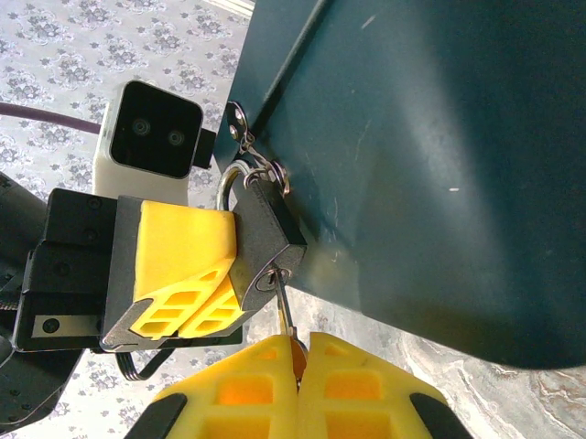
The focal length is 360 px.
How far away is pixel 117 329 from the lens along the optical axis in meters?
0.125

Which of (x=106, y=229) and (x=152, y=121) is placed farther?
(x=152, y=121)

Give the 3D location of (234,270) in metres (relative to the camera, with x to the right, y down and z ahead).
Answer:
(-0.019, 0.017, 0.118)

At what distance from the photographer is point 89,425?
2.050 ft

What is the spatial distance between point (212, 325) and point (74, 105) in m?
0.653

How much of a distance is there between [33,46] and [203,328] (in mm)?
720

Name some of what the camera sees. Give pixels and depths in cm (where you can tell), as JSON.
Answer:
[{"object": "padlock", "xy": [265, 233], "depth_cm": 10.9}, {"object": "blue box", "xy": [413, 155]}]

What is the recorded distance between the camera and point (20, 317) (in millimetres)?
140

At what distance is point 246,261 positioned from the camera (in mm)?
113

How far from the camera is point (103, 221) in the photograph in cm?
16.0

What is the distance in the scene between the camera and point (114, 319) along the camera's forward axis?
12.3 cm

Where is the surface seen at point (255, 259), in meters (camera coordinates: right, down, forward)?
(-0.012, 0.012, 0.110)

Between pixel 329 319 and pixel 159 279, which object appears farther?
pixel 329 319

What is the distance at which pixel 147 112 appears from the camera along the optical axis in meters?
0.179

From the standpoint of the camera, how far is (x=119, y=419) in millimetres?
638

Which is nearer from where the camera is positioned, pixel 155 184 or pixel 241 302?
pixel 241 302

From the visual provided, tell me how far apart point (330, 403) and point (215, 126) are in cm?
68.9

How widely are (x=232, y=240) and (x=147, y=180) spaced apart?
9.2 cm
